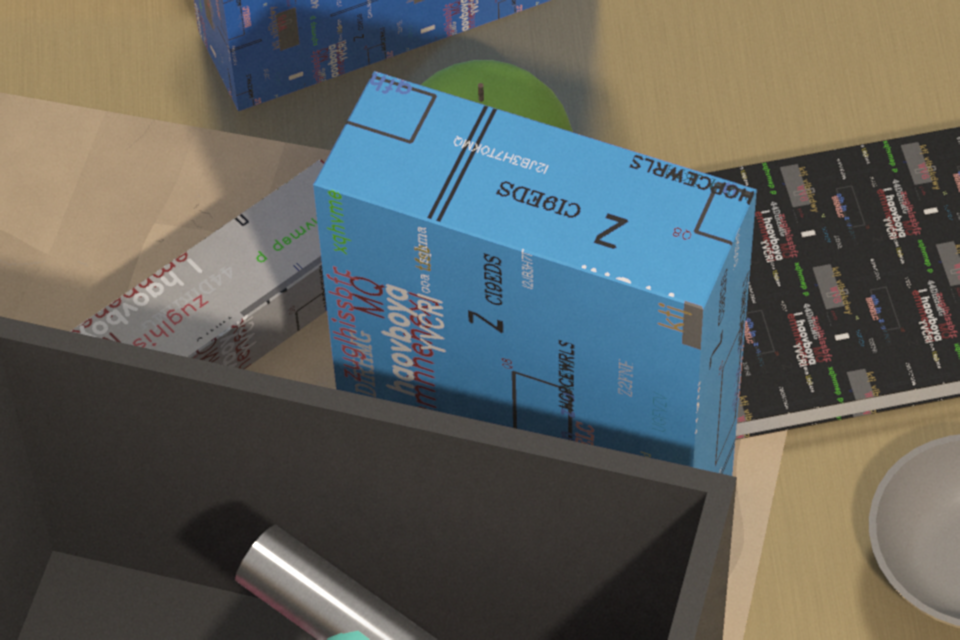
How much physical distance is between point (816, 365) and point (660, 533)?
0.21 metres

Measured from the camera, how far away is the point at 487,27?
1.52 meters

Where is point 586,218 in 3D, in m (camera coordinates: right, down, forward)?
(0.040, -0.038, 1.199)

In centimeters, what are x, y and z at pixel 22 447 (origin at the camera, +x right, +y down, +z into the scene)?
(-18.6, 5.2, 129.1)

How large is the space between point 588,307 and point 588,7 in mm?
357

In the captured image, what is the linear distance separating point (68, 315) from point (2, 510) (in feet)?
0.57

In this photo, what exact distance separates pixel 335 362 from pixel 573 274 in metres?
0.16

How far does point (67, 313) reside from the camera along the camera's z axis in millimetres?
1437

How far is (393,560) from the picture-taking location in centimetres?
128.9

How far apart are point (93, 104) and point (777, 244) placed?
33.3 cm

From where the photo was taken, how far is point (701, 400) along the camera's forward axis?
1237mm

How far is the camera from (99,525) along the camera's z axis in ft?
4.38

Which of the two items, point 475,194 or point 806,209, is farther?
point 806,209

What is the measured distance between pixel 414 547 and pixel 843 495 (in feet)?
0.69

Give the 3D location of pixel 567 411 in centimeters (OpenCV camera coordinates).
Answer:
(3.5, 3.7, 127.2)

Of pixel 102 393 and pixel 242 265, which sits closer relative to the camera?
pixel 102 393

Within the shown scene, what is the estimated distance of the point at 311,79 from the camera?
1503 mm

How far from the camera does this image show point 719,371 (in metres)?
1.26

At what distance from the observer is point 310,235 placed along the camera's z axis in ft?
4.63

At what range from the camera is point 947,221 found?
143.6cm
